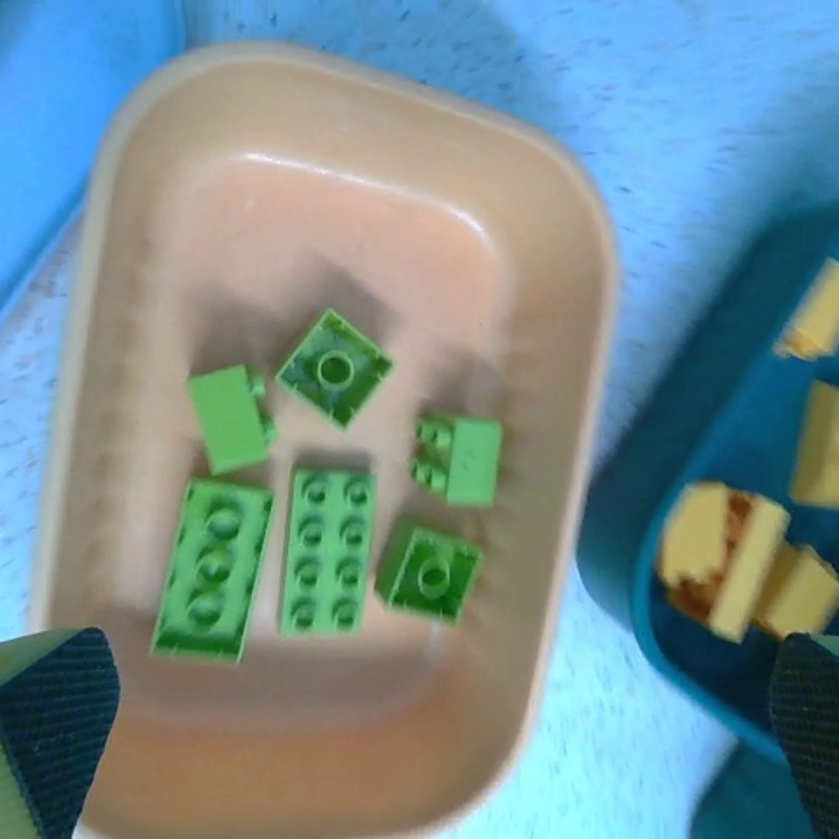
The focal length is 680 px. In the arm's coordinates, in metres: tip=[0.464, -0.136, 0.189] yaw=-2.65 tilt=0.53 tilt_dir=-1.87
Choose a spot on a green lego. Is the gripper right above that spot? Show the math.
Green lego: pixel (226, 520)
Going straight down, the gripper lands at: (265, 461)
Error right in the image ≈ -0.015 m
Error up in the image ≈ -0.020 m
Image right, in the arm's axes = (cos(yaw), sin(yaw)) = (cos(-2.65), sin(-2.65)) = (-0.882, -0.472)
Image up, in the arm's axes = (-sin(yaw), cos(yaw)) = (0.472, -0.882)
Move = error right × image right + error up × image up = -0.015 × (-0.882, -0.472) + (-0.020) × (0.472, -0.882) = (0.004, 0.025) m
Goal = tip + move = (0.464, -0.136) + (0.004, 0.025) = (0.468, -0.111) m
Distance to move = √(0.004² + 0.025²) = 0.025 m
Lined up (within 0.02 m)? 0.025 ≥ 0.02, so no
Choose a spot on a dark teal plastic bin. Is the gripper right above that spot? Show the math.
Dark teal plastic bin: pixel (722, 418)
Going straight down, the gripper lands at: (265, 461)
Error right in the image ≈ 0.159 m
Error up in the image ≈ 0.017 m
Image right, in the arm's axes = (cos(yaw), sin(yaw)) = (cos(-2.65), sin(-2.65)) = (-0.882, -0.472)
Image up, in the arm's axes = (-sin(yaw), cos(yaw)) = (0.472, -0.882)
Move = error right × image right + error up × image up = 0.159 × (-0.882, -0.472) + 0.017 × (0.472, -0.882) = (-0.132, -0.090) m
Goal = tip + move = (0.464, -0.136) + (-0.132, -0.090) = (0.332, -0.226) m
Distance to move = √((-0.132)² + (-0.090)²) = 0.160 m
Lined up (within 0.02 m)? 0.160 ≥ 0.02, so no
